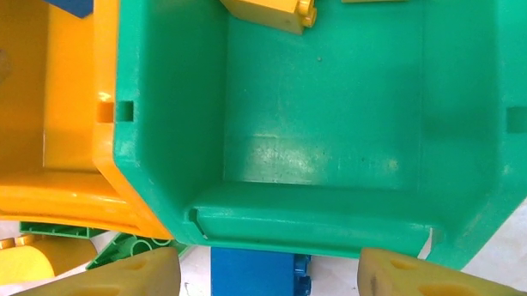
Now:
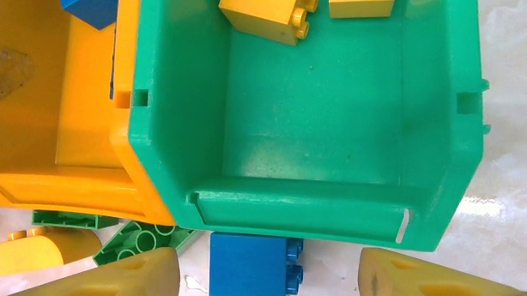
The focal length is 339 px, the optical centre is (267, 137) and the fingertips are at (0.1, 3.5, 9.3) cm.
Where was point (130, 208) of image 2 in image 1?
[122, 220]
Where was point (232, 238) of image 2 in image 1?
[235, 253]
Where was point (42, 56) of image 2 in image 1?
[18, 51]
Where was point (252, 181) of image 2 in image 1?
[256, 190]
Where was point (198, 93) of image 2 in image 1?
[193, 94]
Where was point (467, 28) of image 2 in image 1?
[521, 25]
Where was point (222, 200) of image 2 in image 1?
[224, 217]
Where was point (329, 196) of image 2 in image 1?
[342, 212]
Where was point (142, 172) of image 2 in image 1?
[133, 192]
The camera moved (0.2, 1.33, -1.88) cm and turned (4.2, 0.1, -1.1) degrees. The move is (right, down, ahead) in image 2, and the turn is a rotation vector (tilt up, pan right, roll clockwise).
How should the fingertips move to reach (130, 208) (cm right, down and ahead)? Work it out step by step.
Match in image 1: (122, 220)
Lens distortion: small
Without the rotation = (122, 220) rotated by (-4.2, -0.1, 1.1) degrees = (116, 244)
Disparity in y = 244 - 208 = 36 px
Pixels from centre = 244 - 137 = 107 px
Depth = (focal length * move down - pixels from centre * move ahead) / disparity = (339 * 1.33 - 107 * (-1.88)) / 36 = (450.87 - (-201.16)) / 36 = 652.03 / 36 = 18.1 cm
Right of the camera = (x - centre x) * depth / focal length = (130 - 267) * 18.1 / 339 = -7.3 cm
Down from the camera = (y - centre y) * depth / focal length = (208 - 137) * 18.1 / 339 = 3.8 cm
From the fingertips = (right, down, depth) - fingertips = (-7.3, 3.8, 18.1) - (0.1, 3.5, 9.3) = (-7.4, 0.3, 8.8) cm
Between the fingers? no
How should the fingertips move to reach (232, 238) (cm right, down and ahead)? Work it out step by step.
Match in image 1: (235, 253)
Lens distortion: small
Without the rotation = (235, 253) rotated by (-4.2, -0.1, 1.1) degrees = (231, 281)
Disparity in y = 281 - 238 = 43 px
Pixels from centre = 281 - 137 = 144 px
Depth = (focal length * move down - pixels from centre * move ahead) / disparity = (339 * 1.33 - 144 * (-1.88)) / 43 = (450.87 - (-270.72)) / 43 = 721.59 / 43 = 16.8 cm
Right of the camera = (x - centre x) * depth / focal length = (232 - 267) * 16.8 / 339 = -1.7 cm
Down from the camera = (y - centre y) * depth / focal length = (238 - 137) * 16.8 / 339 = 5.0 cm
From the fingertips = (right, down, depth) - fingertips = (-1.7, 5.0, 16.8) - (0.1, 3.5, 9.3) = (-1.8, 1.5, 7.5) cm
Between the fingers? no
